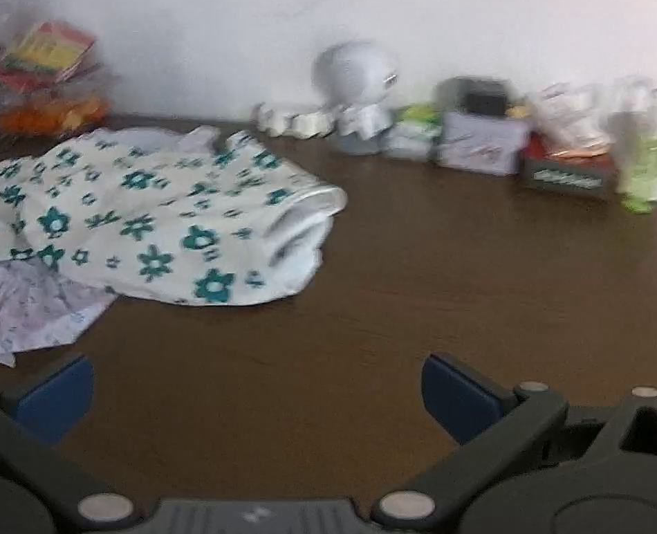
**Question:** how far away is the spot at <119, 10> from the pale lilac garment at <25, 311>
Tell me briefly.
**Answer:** They're about 59.2 cm apart.

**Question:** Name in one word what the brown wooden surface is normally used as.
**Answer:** Table

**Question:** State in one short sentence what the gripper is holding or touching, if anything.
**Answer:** The gripper is open and isn't holding anything.

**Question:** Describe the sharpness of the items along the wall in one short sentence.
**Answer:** The items along the wall look blurry and lack fine detail.

